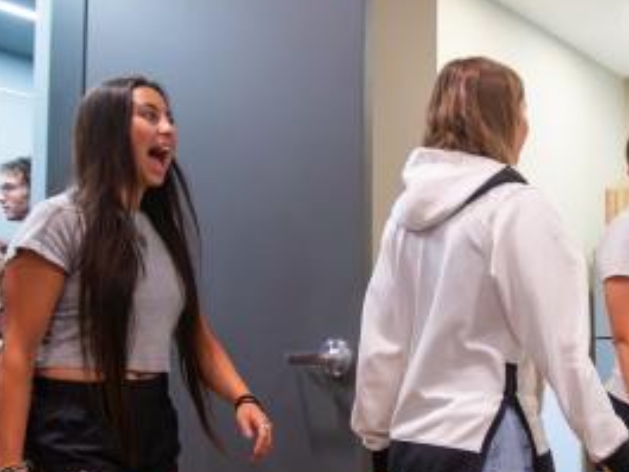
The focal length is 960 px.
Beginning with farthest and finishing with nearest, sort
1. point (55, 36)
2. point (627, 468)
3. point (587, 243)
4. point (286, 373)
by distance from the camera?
1. point (587, 243)
2. point (55, 36)
3. point (286, 373)
4. point (627, 468)

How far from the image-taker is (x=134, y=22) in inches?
100

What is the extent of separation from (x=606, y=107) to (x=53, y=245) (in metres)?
5.55

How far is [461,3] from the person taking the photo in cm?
510

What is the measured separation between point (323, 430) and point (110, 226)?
69cm

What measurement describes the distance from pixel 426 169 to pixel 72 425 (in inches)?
28.7

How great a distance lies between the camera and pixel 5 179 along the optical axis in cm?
411

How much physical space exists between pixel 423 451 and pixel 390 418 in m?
0.16

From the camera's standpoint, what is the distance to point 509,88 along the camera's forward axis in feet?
5.52

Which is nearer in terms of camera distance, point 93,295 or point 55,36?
point 93,295

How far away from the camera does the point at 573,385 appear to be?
1.44m

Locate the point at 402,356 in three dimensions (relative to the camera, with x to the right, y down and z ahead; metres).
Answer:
(0.16, 0.21, 1.66)

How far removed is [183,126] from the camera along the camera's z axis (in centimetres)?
241

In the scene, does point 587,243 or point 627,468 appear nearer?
point 627,468

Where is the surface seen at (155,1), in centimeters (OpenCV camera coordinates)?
(-38, -58, 250)

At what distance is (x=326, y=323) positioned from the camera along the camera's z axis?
2.11m

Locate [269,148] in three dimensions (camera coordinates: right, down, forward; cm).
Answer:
(-9, -20, 225)

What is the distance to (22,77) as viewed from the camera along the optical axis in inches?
229

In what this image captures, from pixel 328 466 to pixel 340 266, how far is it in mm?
430

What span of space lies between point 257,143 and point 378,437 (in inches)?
33.1

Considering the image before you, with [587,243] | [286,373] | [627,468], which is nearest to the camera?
[627,468]

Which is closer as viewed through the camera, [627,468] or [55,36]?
[627,468]

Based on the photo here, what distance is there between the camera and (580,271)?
4.84 ft
